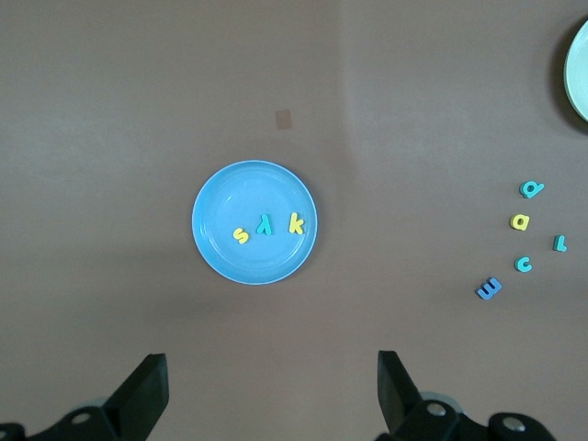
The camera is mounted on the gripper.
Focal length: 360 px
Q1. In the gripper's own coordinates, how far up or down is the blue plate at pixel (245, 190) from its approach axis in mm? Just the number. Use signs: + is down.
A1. -80

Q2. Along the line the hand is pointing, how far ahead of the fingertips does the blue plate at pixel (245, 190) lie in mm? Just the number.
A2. 417

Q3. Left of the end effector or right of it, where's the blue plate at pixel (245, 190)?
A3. left

